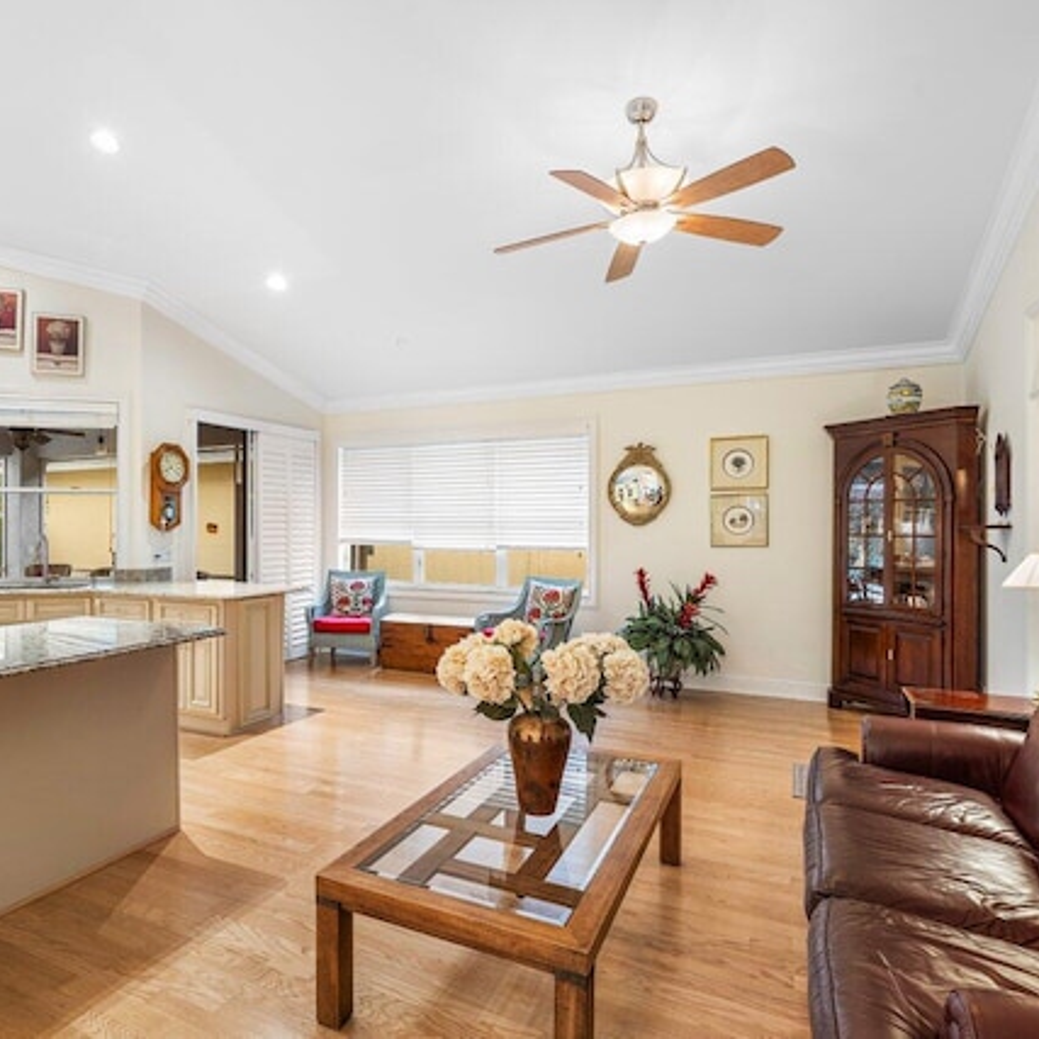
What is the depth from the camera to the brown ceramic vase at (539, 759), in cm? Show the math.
Edge pixels: (539, 712), (539, 817)
Real size parallel to the image plane: about 32.9 cm
Size in the image = 817 - 712 = 105 px
Focal length: about 710 px
Distance from the camera = focal length * real size / size in the image = 710 * 32.9 / 105 = 222.5 cm
